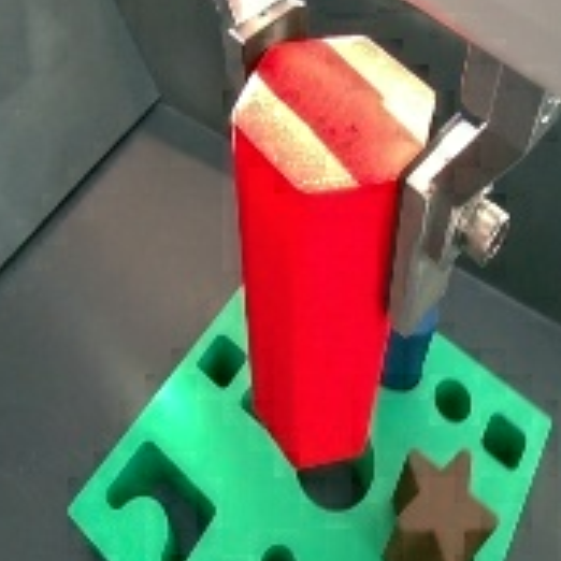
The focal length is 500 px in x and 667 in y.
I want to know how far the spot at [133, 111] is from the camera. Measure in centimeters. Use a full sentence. From the lens, the spot at [133, 111] is about 55.1 centimeters away.
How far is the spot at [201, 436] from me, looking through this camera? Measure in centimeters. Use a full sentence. The camera is separated from the spot at [201, 436] by 33.1 centimeters.
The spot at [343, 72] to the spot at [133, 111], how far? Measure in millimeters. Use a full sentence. The spot at [343, 72] and the spot at [133, 111] sit about 457 millimeters from each other.
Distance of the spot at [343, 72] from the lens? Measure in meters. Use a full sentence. The depth of the spot at [343, 72] is 0.137 meters.
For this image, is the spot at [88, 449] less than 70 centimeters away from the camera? Yes
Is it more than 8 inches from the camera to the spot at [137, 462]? Yes
